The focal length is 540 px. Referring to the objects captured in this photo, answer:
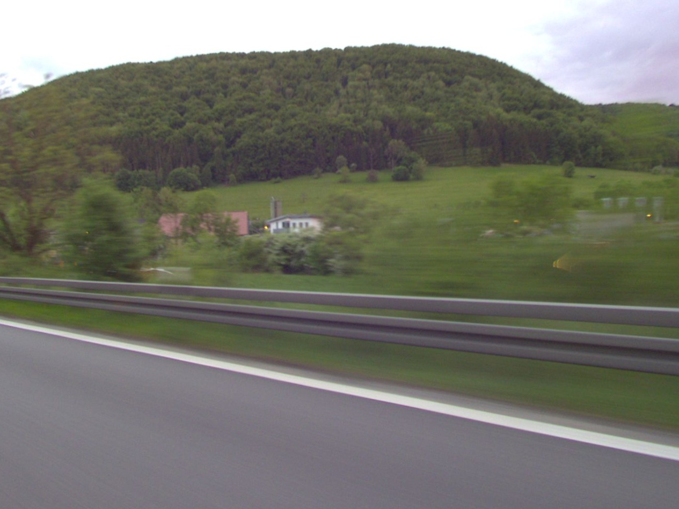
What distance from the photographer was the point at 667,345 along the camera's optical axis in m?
4.91

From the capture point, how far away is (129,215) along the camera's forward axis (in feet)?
79.1

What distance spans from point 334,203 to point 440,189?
215 ft

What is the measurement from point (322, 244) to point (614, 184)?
6234cm

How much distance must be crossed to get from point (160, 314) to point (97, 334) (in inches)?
72.5

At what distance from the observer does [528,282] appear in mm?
10120

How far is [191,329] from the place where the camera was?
29.7 feet

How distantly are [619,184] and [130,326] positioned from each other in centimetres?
1327

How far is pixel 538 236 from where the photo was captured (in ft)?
28.7

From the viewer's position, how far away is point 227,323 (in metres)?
8.34

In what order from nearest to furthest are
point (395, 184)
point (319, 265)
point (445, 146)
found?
point (445, 146)
point (395, 184)
point (319, 265)

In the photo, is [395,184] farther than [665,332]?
Yes

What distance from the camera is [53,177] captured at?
30.6m

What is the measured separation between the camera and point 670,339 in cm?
554

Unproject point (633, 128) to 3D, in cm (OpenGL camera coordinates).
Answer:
(729, 305, -1395)

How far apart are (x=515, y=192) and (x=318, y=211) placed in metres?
26.5

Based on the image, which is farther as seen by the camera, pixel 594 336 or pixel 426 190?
pixel 426 190

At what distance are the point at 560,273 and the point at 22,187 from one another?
34743 mm

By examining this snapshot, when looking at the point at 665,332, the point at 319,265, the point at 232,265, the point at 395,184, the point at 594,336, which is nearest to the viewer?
the point at 594,336

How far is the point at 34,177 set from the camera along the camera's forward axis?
94.7ft

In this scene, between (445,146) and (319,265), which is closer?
(445,146)

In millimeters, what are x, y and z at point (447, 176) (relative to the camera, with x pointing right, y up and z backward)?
(2259, 1603, -11541)

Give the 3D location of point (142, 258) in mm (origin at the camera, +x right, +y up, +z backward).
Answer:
(-9133, -207, -24176)
